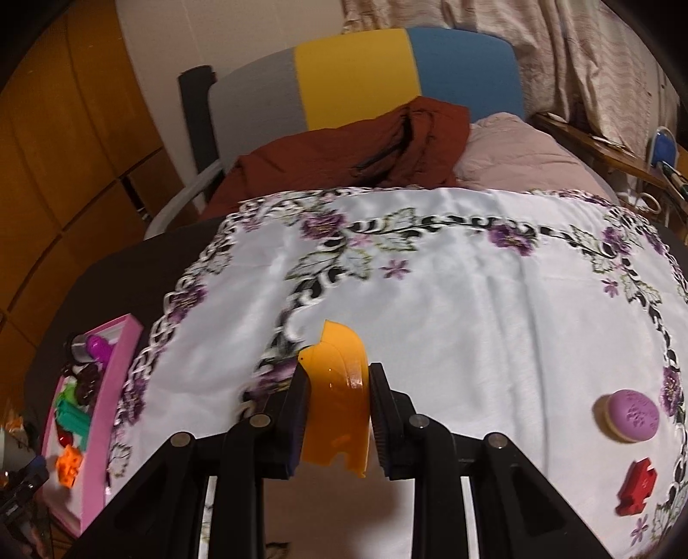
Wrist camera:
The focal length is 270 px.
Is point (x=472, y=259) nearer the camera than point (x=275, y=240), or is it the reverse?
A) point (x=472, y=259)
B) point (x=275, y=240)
A
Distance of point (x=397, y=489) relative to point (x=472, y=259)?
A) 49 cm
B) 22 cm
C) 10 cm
B
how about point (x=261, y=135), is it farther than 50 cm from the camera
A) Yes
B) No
A
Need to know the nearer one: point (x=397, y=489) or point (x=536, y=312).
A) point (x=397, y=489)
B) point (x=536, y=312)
A
